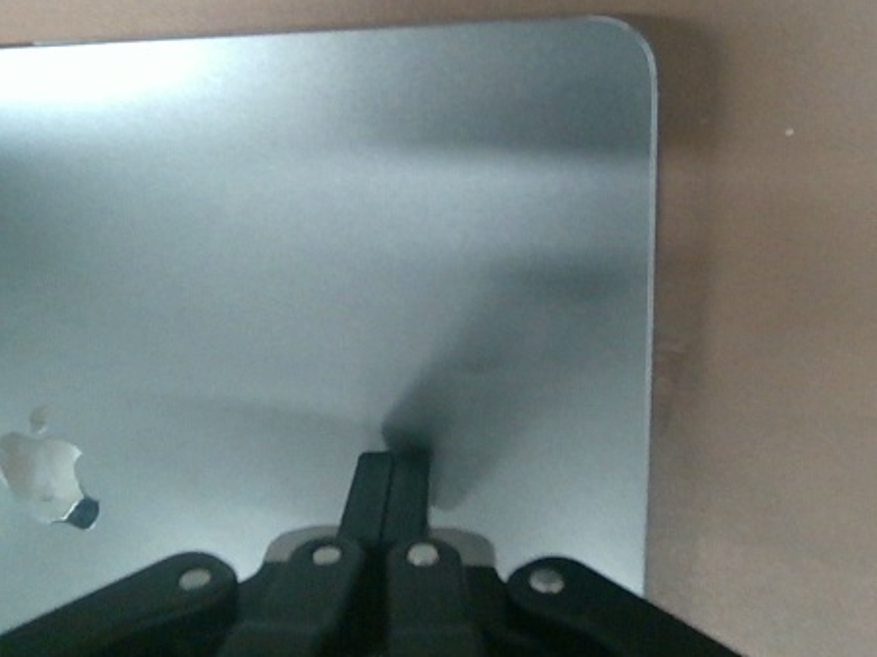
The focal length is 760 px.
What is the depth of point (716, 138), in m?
0.132
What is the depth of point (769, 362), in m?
0.143
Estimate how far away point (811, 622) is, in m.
0.160
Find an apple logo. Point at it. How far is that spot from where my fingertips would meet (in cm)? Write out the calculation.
Where the fingertips would meet: pixel (398, 502), depth ≈ 16.4 cm
Apple logo: pixel (35, 463), depth ≈ 19.8 cm
Ahead = object depth - fingertip depth = 19.8 - 16.4 = 3.4 cm
Right of the fingertips ≈ -9.8 cm
Down from the fingertips ≈ 0.3 cm
Distance = sqrt(ahead^2 + right^2 + down^2) = sqrt(3.4^2 + (-9.8)^2 + 0.3^2) = 10.4 cm
